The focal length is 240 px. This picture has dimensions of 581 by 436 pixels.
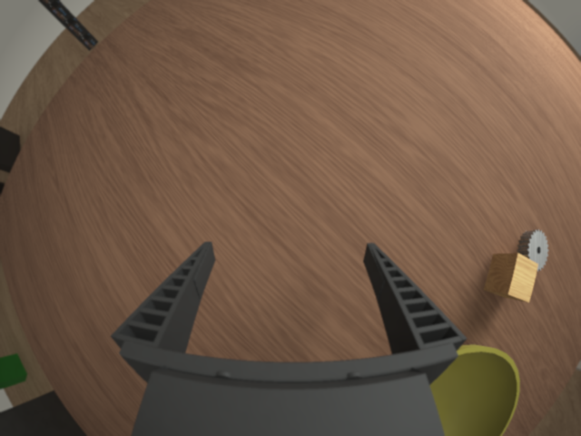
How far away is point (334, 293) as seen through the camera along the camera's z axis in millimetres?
141

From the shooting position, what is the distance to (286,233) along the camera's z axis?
148mm

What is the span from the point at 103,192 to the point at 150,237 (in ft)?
0.228

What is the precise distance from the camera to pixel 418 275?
0.452 ft

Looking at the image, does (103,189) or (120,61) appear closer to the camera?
(103,189)

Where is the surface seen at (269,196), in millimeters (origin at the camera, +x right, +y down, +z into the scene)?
(-13, -13, 152)

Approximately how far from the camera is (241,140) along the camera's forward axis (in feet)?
0.522

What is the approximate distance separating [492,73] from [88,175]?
408 mm

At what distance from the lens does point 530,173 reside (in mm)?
138

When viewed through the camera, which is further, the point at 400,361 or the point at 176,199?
the point at 176,199

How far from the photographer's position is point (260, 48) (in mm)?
171

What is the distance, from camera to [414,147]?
0.149 meters

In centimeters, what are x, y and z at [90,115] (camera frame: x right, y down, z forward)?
(-21.4, -10.9, 18.1)

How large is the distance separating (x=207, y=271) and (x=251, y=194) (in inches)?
2.44

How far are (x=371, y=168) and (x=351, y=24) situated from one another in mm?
148

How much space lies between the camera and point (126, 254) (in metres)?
0.155
